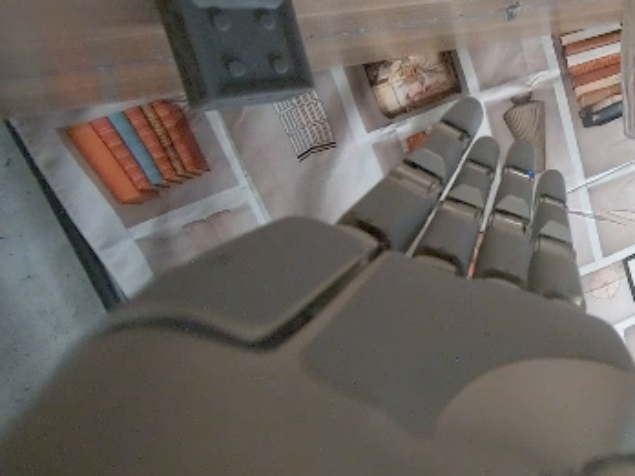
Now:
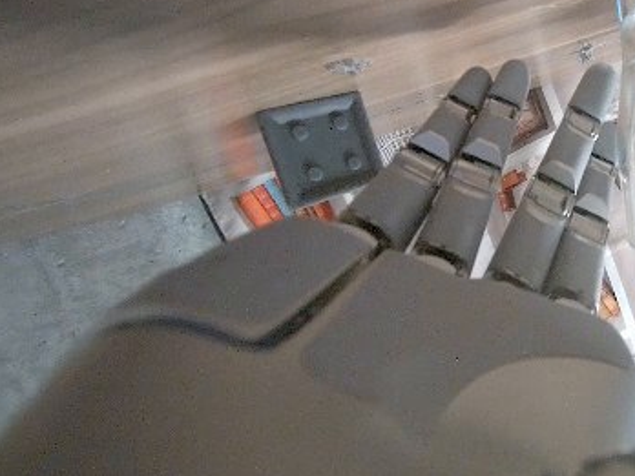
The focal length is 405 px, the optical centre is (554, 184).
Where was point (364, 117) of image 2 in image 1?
[292, 22]
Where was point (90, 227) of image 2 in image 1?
out of view
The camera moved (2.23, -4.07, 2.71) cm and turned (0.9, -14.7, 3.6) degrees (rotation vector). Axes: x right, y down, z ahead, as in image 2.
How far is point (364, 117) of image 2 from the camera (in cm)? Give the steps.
Same point in image 1: (292, 22)
Lens distortion: small, but non-square pixels can throw off triangulation
Depth by eye ~ 25.3 cm
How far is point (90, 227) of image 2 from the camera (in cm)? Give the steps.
Same point in image 1: out of view, so can't triangulate
Depth by eye ~ 53.2 cm
